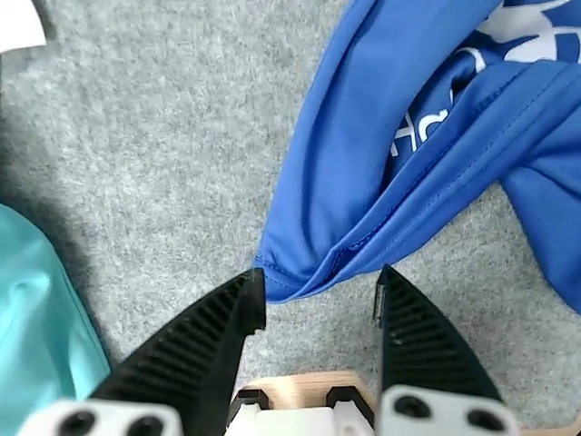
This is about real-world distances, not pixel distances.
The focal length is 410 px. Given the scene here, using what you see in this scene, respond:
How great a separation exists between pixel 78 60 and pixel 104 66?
1.2 centimetres

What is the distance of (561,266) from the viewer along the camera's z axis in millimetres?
195

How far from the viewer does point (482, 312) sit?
0.720ft

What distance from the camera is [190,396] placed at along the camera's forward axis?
0.083 meters

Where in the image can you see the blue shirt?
(363, 136)

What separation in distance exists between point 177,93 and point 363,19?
8.7cm

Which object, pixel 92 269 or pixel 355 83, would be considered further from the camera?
pixel 92 269

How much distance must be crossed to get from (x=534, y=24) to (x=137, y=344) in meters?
0.246

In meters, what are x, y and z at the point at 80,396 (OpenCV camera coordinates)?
(-0.104, 0.095, 0.217)

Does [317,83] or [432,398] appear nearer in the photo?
[432,398]

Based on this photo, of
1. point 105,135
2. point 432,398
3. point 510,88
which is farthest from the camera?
point 105,135

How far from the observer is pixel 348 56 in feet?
0.577

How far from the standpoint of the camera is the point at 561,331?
0.221 meters

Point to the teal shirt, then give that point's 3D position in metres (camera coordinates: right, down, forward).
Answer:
(36, 310), at (-0.110, 0.043, 0.187)

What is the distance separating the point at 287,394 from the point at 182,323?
0.531 feet

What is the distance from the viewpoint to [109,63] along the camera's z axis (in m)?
0.185

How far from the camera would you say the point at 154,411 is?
0.073m

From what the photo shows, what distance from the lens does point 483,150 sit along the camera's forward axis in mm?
168

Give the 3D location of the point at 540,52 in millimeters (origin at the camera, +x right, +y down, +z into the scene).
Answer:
(110, -68, 174)
